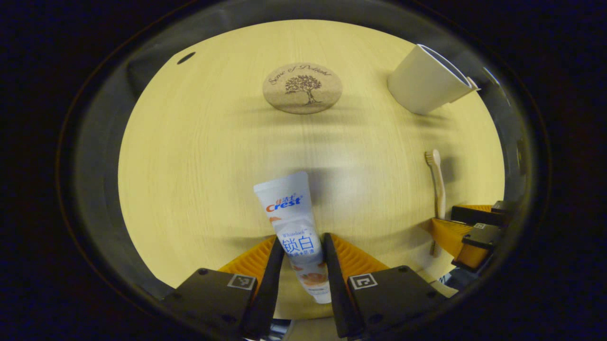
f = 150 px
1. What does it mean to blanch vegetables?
Boil briefly, then cool in ice water.
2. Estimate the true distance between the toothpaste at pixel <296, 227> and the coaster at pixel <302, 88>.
18.2 cm.
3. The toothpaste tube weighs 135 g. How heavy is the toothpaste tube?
The toothpaste tube weighs 135 g.
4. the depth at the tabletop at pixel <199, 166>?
14.6 cm.
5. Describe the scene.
A gripper with black and orange fingers is at a tube of Crest toothpaste over a pale wooden table. A toothbrush, a light-coloured cup and an oval piece with a tree design are also on the table. Another black and orange gripper reaches in from the right, near the toothbrush.
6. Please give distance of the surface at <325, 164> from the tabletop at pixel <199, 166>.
14.5 cm.
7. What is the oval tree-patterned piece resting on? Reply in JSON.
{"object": "oval tree-patterned piece", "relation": "on", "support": "pale wooden table"}
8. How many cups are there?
Just one cup.
